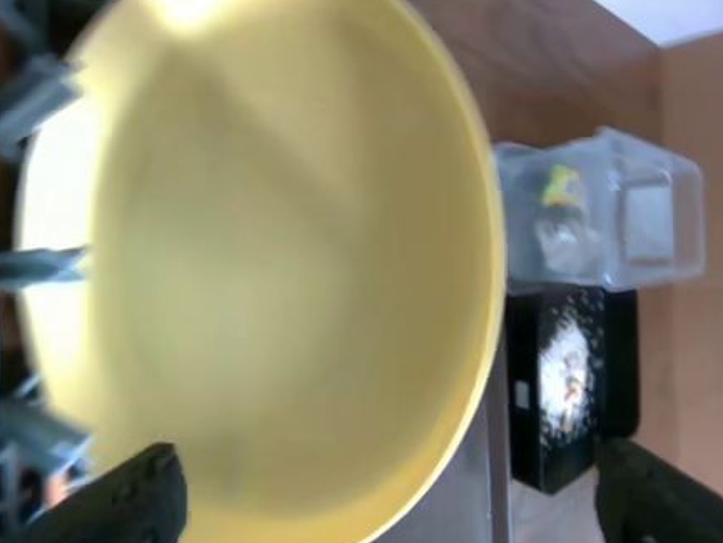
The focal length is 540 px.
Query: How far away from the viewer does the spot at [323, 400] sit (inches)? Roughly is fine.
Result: 7 in
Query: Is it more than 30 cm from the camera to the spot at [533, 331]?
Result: yep
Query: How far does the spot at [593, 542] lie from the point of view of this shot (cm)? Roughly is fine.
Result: 65 cm
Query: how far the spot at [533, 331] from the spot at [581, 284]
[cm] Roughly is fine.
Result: 16 cm
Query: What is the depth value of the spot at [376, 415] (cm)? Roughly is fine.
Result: 16 cm
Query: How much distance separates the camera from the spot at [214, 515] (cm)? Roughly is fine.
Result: 17 cm
